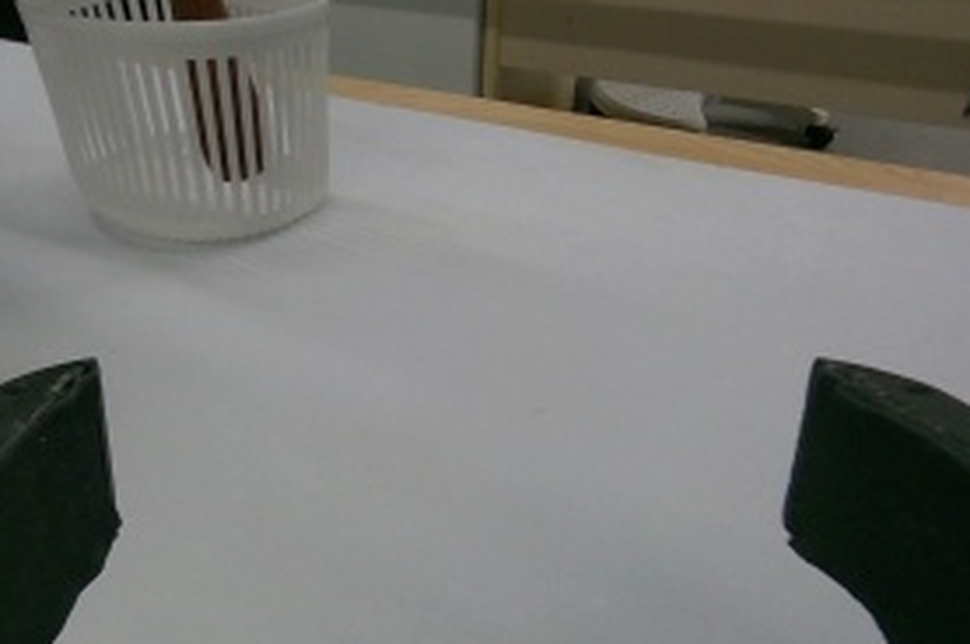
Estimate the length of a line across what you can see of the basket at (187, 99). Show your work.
True span ~ 11.9 cm
Edge pixels: (61, 129), (327, 67)
Apparent span = sqrt((327 - 61)**2 + (129 - 67)**2) = 273 px
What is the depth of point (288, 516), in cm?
21.3
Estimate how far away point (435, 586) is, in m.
0.194
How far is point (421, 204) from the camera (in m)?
0.370
